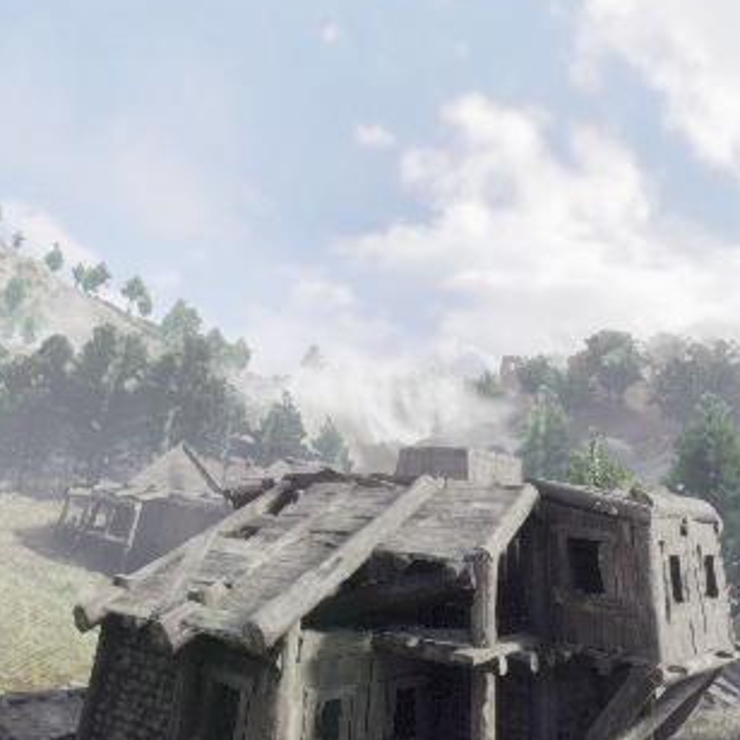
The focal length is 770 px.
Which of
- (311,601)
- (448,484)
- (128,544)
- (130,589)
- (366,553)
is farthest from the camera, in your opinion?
(128,544)

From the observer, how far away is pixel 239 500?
73.1 ft

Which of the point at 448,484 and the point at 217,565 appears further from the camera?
the point at 448,484

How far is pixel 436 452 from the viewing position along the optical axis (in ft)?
131

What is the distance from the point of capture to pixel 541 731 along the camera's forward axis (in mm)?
15650

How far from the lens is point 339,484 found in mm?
19632

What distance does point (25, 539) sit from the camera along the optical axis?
5002 cm

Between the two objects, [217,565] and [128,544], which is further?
[128,544]

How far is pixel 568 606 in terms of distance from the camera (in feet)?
52.3

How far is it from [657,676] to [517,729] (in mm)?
3059

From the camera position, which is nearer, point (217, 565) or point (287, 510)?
point (217, 565)

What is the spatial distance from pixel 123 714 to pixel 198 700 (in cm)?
198

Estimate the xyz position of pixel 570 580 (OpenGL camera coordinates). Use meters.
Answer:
(3.92, -4.09, -16.03)

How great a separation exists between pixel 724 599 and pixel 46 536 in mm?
44427

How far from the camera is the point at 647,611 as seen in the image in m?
15.0

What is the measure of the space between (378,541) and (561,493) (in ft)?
12.7

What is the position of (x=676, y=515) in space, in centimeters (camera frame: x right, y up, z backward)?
(621, -290, -1649)

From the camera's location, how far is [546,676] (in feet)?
52.0

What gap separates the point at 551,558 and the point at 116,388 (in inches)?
2283

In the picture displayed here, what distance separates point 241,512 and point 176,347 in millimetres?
51887

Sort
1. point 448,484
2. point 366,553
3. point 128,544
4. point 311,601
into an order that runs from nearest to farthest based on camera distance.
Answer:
1. point 311,601
2. point 366,553
3. point 448,484
4. point 128,544

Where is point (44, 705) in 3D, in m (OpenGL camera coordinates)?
(-10.20, -10.30, -24.88)

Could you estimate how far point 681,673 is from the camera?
14644 mm
